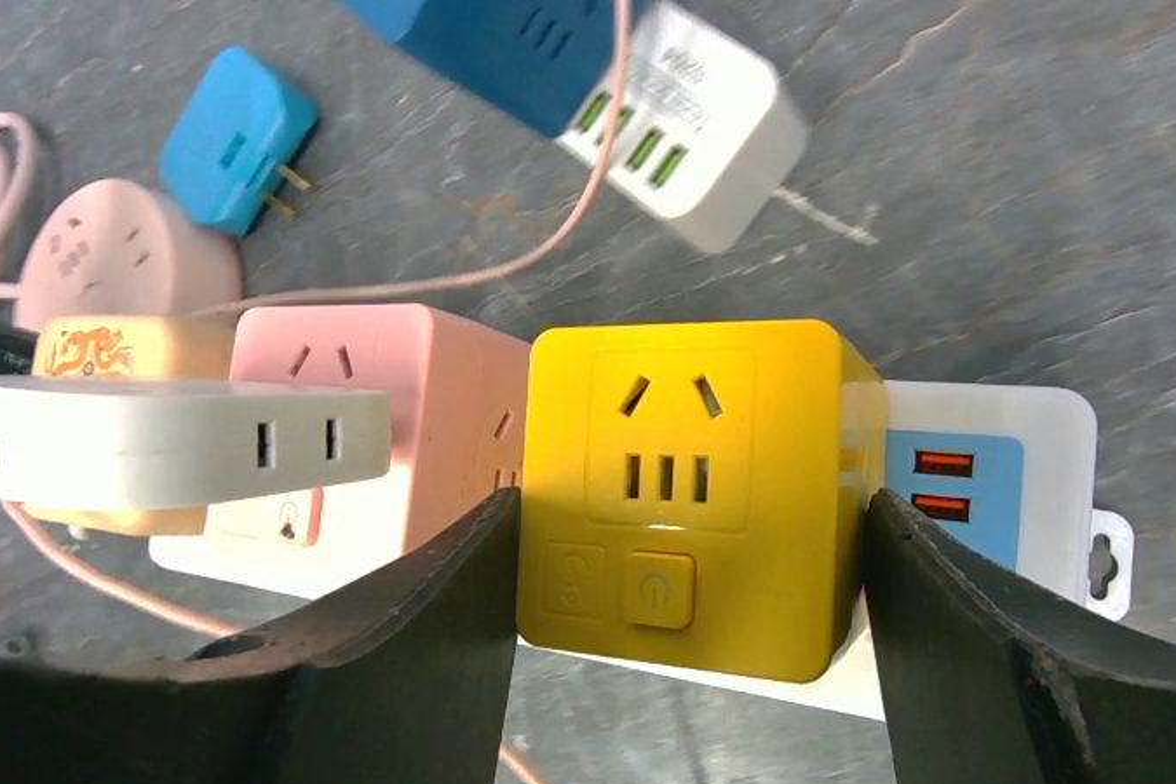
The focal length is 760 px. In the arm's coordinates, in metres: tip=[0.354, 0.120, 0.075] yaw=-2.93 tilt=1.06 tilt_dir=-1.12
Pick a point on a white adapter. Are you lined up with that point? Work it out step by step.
White adapter: pixel (715, 131)
Spot straight below the gripper: (695, 505)
Gap right in the image ≈ -0.011 m, ignoring height (the point only appears right of the landing spot because of the viewpoint)
Gap up in the image ≈ 0.098 m
Image right, in the arm's axes = (cos(yaw), sin(yaw)) = (cos(-2.93), sin(-2.93)) = (-0.978, -0.210)
Image up, in the arm's axes = (-sin(yaw), cos(yaw)) = (0.210, -0.978)
Move = gap right × image right + gap up × image up = -0.011 × (-0.978, -0.210) + 0.098 × (0.210, -0.978) = (0.031, -0.094) m
New position = tip + move = (0.354, 0.120) + (0.031, -0.094) = (0.385, 0.026) m
Distance to move = √(0.031² + (-0.094)²) = 0.099 m
Lined up (within 0.02 m)? 0.099 ≥ 0.02, so no
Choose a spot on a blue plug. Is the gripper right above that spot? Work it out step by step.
Blue plug: pixel (248, 121)
Spot straight below the gripper: (695, 505)
Gap right in the image ≈ -0.209 m
Gap up in the image ≈ 0.150 m
Image right, in the arm's axes = (cos(yaw), sin(yaw)) = (cos(-2.93), sin(-2.93)) = (-0.978, -0.210)
Image up, in the arm's axes = (-sin(yaw), cos(yaw)) = (0.210, -0.978)
Move = gap right × image right + gap up × image up = -0.209 × (-0.978, -0.210) + 0.150 × (0.210, -0.978) = (0.236, -0.103) m
New position = tip + move = (0.354, 0.120) + (0.236, -0.103) = (0.590, 0.017) m
Distance to move = √(0.236² + (-0.103)²) = 0.257 m
Lined up (within 0.02 m)? 0.257 ≥ 0.02, so no
